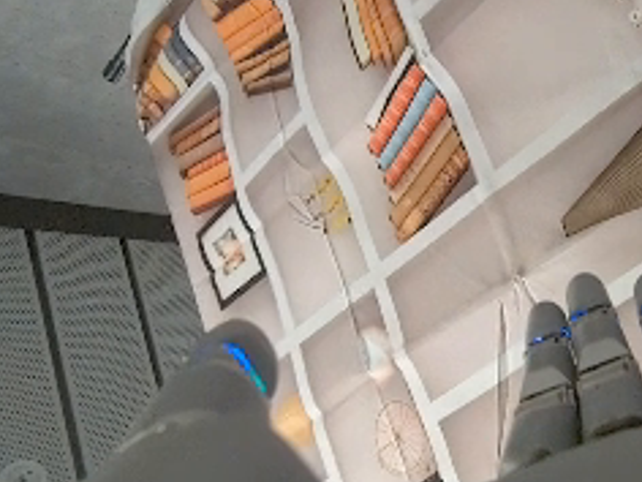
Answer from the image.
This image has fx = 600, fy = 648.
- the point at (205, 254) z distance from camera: 0.864 m
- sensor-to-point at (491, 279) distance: 0.537 m
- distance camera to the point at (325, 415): 0.676 m
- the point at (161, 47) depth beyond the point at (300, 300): 0.249 m
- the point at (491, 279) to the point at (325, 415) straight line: 0.248 m
